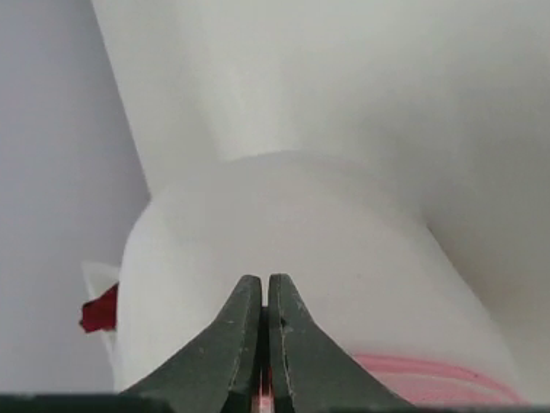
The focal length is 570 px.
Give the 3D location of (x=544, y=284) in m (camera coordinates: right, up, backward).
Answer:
(0.110, -0.032, -0.229)

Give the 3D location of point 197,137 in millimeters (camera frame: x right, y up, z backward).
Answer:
(-72, 64, -532)

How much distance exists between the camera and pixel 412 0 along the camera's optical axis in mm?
250

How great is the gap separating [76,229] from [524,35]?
685mm

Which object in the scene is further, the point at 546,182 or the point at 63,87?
the point at 63,87

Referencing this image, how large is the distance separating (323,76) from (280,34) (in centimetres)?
5.0

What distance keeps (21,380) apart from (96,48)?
46.2 centimetres

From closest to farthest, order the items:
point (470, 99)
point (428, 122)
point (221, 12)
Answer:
1. point (470, 99)
2. point (428, 122)
3. point (221, 12)

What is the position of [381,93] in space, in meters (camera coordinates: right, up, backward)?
(0.054, 0.056, -0.285)

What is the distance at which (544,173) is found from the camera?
216 mm

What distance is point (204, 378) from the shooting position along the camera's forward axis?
8.1 centimetres

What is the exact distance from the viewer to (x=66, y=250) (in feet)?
2.53

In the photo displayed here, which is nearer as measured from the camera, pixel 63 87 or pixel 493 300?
pixel 493 300

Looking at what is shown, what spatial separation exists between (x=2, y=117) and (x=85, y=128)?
4.15 inches

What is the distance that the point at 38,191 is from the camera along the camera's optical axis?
0.76 m

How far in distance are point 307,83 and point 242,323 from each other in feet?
0.84

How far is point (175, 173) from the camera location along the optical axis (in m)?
0.62

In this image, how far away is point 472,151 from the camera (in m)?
0.24

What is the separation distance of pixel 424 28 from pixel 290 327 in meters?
0.19

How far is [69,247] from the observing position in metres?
0.77

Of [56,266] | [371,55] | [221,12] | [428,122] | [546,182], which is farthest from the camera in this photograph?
[56,266]

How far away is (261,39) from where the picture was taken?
37.7 cm

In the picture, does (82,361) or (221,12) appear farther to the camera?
(82,361)
